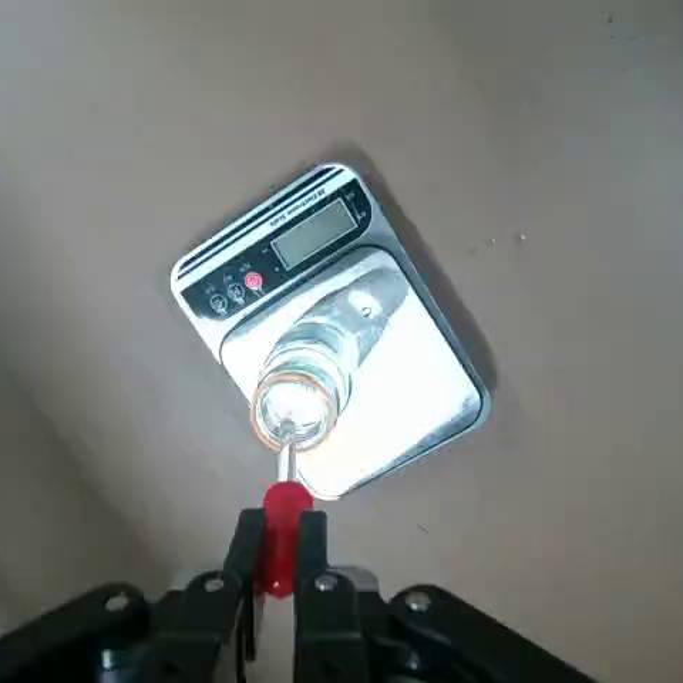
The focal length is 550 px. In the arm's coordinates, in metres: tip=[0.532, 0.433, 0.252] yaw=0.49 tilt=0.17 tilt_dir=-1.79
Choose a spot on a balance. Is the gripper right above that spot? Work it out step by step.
Balance: at (319, 249)
Going straight down, the gripper lands at: (322, 409)
Gap right in the image ≈ -0.014 m
Gap up in the image ≈ 0.063 m
Image right, in the arm's axes = (cos(yaw), sin(yaw)) = (cos(0.49), sin(0.49)) = (0.882, 0.471)
Image up, in the arm's axes = (-sin(yaw), cos(yaw)) = (-0.471, 0.882)
Move = gap right × image right + gap up × image up = -0.014 × (0.882, 0.471) + 0.063 × (-0.471, 0.882) = (-0.042, 0.049) m
New position = tip + move = (0.532, 0.433) + (-0.042, 0.049) = (0.490, 0.482) m
Distance to move = √((-0.042)² + 0.049²) = 0.065 m
Lined up (within 0.02 m)? 0.065 ≥ 0.02, so no
